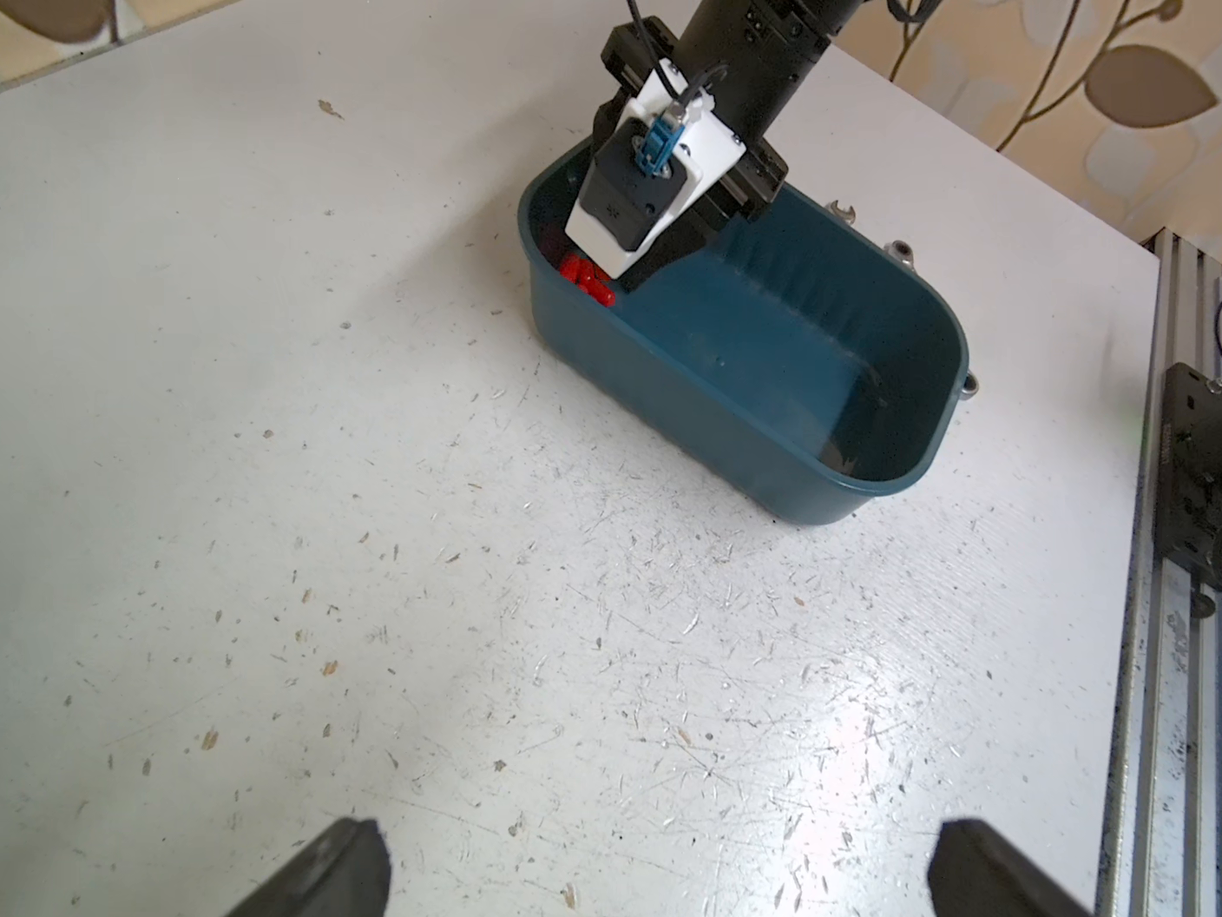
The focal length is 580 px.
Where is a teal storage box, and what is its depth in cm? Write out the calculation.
Location: (782, 349)
Endpoints: (656, 428), (815, 205)
Span in the image = √((815 − 656)² + (428 − 205)²) = 274 px
Physical span ≈ 16.7 cm
Depth = focal length × physical span / span in the image = 580 × 16.7 / 274 = 35.4 cm
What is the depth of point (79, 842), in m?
0.20
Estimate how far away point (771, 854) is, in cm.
25.6
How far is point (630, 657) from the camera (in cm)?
27.6
